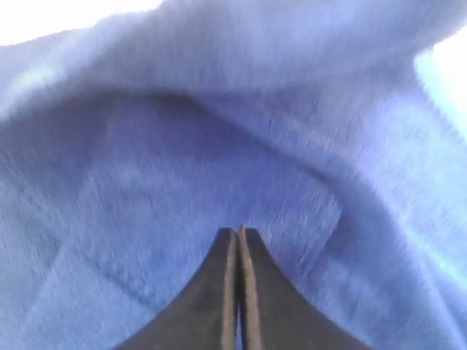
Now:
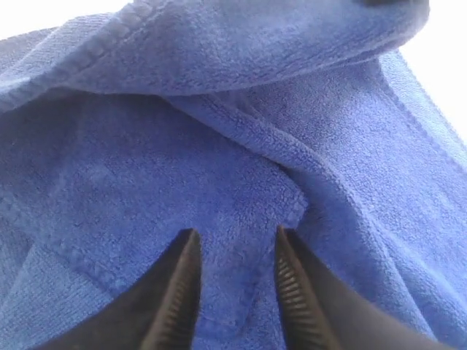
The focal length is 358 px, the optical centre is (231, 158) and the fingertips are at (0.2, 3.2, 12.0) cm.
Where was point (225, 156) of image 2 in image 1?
[256, 159]
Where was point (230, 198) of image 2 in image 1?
[260, 203]
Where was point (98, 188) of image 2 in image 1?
[128, 190]
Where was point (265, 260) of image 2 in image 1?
[298, 270]
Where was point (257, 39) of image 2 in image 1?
[299, 31]
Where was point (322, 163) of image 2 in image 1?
[357, 169]
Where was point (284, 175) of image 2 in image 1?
[318, 181]
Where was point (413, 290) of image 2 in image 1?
[450, 307]
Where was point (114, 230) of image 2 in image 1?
[143, 234]
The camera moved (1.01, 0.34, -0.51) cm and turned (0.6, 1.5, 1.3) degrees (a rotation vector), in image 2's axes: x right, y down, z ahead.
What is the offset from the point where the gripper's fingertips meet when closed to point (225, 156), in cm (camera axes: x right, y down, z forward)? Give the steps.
Match in image 1: (256, 159)
Lens distortion: small
Without the rotation = (256, 159) rotated by (-0.6, -1.5, -1.3) degrees = (247, 162)
Shift in x = 247 - 225 = 22 px
Pixels from centre = 247 - 231 = 16 px
Depth = (focal length × move right - pixels from centre × move ahead) / shift = (358 × 1.01 - 16 × (-0.51)) / 22 = (361.58 - (-8.16)) / 22 = 369.74 / 22 = 16.8 cm
Right of the camera = (x - centre x) × depth / focal length = (225 - 231) × 16.8 / 358 = -0.3 cm
Down from the camera = (y - centre y) × depth / focal length = (156 - 158) × 16.8 / 358 = -0.1 cm
From the fingertips = (right, down, depth) - fingertips = (-0.3, -0.1, 16.8) - (0.2, 3.2, 12.0) = (-0.5, -3.3, 4.8) cm
If I closed now, would that point be between the fingertips? no
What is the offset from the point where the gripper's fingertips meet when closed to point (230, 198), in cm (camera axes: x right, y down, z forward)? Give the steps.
Match in image 1: (260, 203)
Lens distortion: small
Without the rotation = (260, 203) rotated by (-0.6, -1.5, -1.3) degrees = (252, 206)
Shift in x = 252 - 230 = 22 px
Pixels from centre = 252 - 231 = 21 px
Depth = (focal length × move right - pixels from centre × move ahead) / shift = (358 × 1.01 - 21 × (-0.51)) / 22 = (361.58 - (-10.71)) / 22 = 372.29 / 22 = 16.9 cm
Right of the camera = (x - centre x) × depth / focal length = (230 - 231) × 16.9 / 358 = 0.0 cm
Down from the camera = (y - centre y) × depth / focal length = (198 - 158) × 16.9 / 358 = 1.9 cm
From the fingertips = (right, down, depth) - fingertips = (0.0, 1.9, 16.9) - (0.2, 3.2, 12.0) = (-0.2, -1.3, 4.9) cm
If I closed now, would that point be between the fingertips? no
